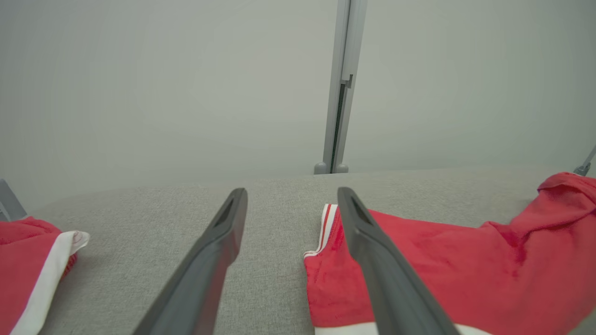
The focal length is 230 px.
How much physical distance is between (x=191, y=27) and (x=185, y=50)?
51 mm

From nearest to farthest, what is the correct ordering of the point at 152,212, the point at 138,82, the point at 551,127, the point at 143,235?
the point at 143,235 < the point at 152,212 < the point at 138,82 < the point at 551,127

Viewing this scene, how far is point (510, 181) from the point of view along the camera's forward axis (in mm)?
408

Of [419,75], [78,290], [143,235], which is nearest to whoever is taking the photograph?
[78,290]

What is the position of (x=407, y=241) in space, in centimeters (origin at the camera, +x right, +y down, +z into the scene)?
(10.6, 6.2, 22.0)

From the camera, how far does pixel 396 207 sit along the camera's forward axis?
1.030 feet

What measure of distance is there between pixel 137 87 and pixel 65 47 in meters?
0.17

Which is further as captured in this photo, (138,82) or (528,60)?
(528,60)

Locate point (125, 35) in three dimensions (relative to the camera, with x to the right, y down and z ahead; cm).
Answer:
(-39.5, -32.7, 50.0)

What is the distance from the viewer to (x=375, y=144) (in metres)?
0.71

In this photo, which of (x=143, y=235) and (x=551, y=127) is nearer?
(x=143, y=235)

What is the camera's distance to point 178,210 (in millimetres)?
306

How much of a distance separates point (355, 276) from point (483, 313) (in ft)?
0.29

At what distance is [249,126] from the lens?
647 millimetres

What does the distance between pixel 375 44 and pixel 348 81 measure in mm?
106

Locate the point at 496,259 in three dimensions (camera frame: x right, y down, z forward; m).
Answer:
(0.173, 0.071, 0.192)

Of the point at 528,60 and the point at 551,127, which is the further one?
the point at 551,127

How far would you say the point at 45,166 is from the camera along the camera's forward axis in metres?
0.61

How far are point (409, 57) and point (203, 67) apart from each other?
21.02 inches

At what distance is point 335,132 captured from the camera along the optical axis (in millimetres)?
697

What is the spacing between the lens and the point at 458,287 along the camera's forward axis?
0.17 meters

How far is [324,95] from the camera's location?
24.95 inches

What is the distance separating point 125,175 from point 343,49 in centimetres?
71.3
